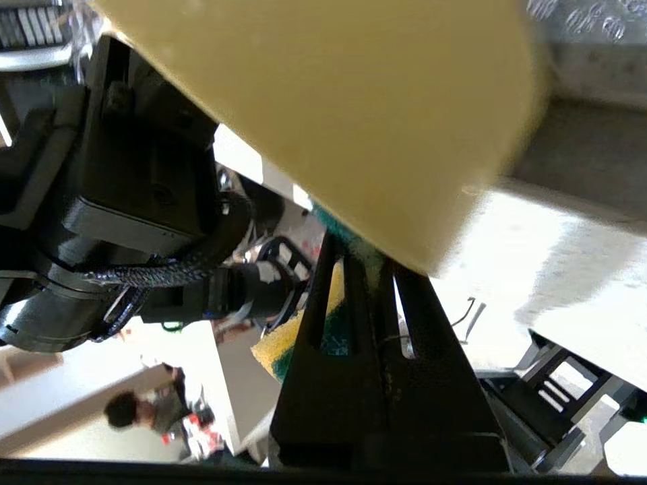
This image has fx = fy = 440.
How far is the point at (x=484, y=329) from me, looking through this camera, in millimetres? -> 1202 millimetres
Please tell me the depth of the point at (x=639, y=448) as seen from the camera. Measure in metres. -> 0.939 metres
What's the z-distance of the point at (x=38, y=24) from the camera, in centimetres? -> 102.9 centimetres
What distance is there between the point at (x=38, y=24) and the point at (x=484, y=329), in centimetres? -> 137.4 centimetres
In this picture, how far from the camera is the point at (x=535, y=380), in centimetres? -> 90.5 centimetres
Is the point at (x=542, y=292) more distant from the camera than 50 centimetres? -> No
